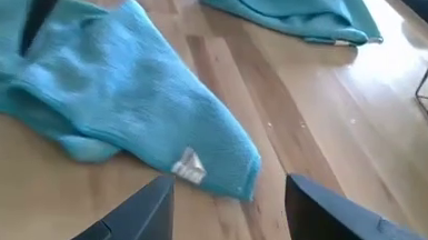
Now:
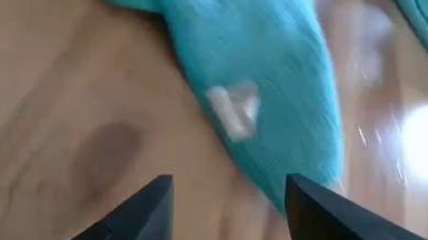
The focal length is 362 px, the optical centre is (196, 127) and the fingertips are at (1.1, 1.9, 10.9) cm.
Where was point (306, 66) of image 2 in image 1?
[208, 116]
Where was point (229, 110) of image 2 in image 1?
[188, 170]
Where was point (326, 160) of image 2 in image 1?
[250, 160]
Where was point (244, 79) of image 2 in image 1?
[184, 149]
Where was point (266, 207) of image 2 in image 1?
[239, 203]
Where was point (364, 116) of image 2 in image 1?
[264, 111]
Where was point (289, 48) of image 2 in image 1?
[194, 113]
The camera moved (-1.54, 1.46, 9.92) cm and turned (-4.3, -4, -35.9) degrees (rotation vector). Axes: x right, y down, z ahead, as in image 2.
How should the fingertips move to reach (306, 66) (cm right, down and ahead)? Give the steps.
In image 1: (208, 116)
Lens distortion: small
Corrected for the turn = (208, 116) rotated by (4.3, 4, 35.9) degrees = (244, 107)
Disparity in x = 244 − 306 = -62 px
Pixels from centre = 244 − 196 = 48 px
Depth = (focal length × move right − pixels from centre × move ahead) / disparity = (362 × (-1.54) − 48 × 9.92) / (-62) = (-557.48 − 476.16) / (-62) = -1033.64 / (-62) = 16.7 cm
Right of the camera = (x − centre x) × depth / focal length = (306 − 196) × 16.7 / 362 = 5.1 cm
Down from the camera = (y − centre y) × depth / focal length = (66 − 127) × 16.7 / 362 = -2.8 cm
Offset = (right, down, depth) − fingertips = (5.1, -2.8, 16.7) − (1.1, 1.9, 10.9) = (4.0, -4.7, 5.8) cm
Is that point where the fingertips would close? no
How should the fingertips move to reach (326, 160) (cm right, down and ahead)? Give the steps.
In image 1: (250, 160)
Lens distortion: small
Corrected for the turn = (250, 160) rotated by (4.3, 4, 35.9) degrees = (252, 168)
Disparity in x = 252 − 326 = -74 px
Pixels from centre = 252 − 196 = 56 px
Depth = (focal length × move right − pixels from centre × move ahead) / disparity = (362 × (-1.54) − 56 × 9.92) / (-74) = (-557.48 − 555.52) / (-74) = -1113 / (-74) = 15.0 cm
Right of the camera = (x − centre x) × depth / focal length = (326 − 196) × 15.0 / 362 = 5.4 cm
Down from the camera = (y − centre y) × depth / focal length = (160 − 127) × 15.0 / 362 = 1.4 cm
Offset = (right, down, depth) − fingertips = (5.4, 1.4, 15.0) − (1.1, 1.9, 10.9) = (4.3, -0.5, 4.1) cm
Is that point where the fingertips would close? no
